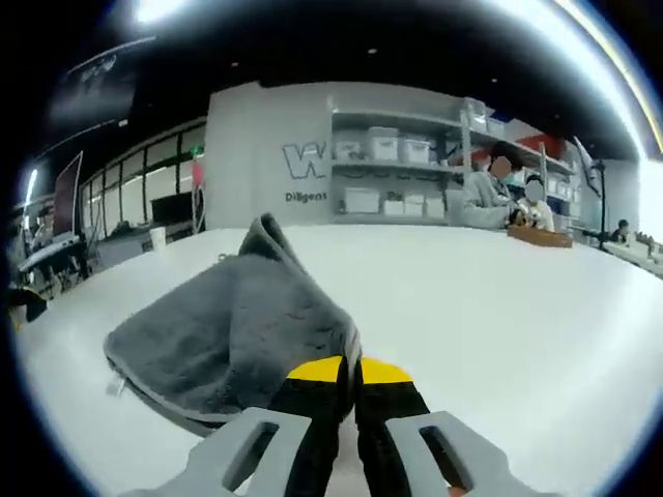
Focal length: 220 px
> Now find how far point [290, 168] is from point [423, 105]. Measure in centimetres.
203.6cm
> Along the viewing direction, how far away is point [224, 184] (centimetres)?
237.5cm
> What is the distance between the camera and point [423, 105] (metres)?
2.352m
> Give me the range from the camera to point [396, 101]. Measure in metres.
2.339m
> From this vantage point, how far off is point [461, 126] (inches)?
73.1in
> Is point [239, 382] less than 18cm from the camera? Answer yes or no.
Yes
